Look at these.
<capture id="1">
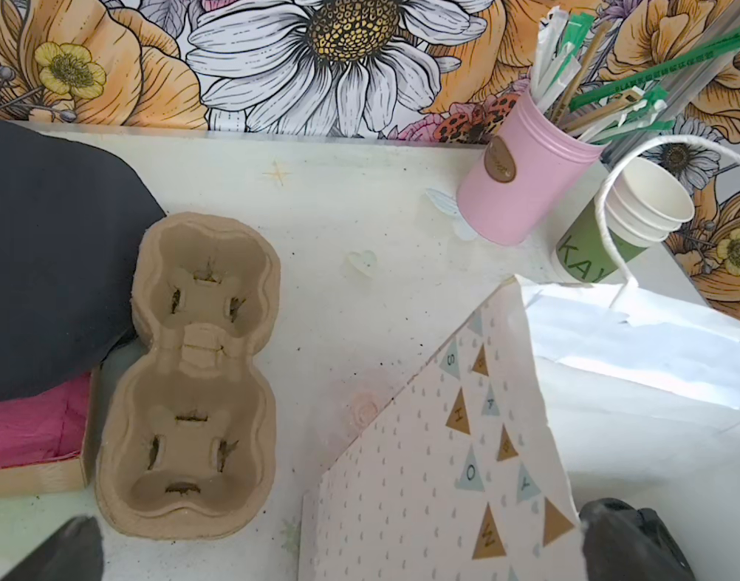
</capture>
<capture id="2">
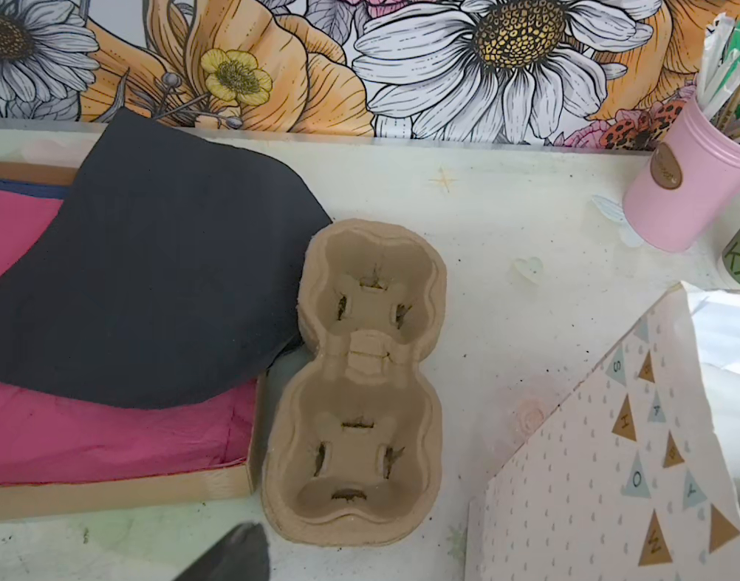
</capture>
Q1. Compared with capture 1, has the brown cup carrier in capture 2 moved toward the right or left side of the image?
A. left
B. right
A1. B. right

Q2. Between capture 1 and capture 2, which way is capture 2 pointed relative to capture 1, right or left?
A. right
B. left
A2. B. left

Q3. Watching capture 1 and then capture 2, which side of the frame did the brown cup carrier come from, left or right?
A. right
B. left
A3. B. left

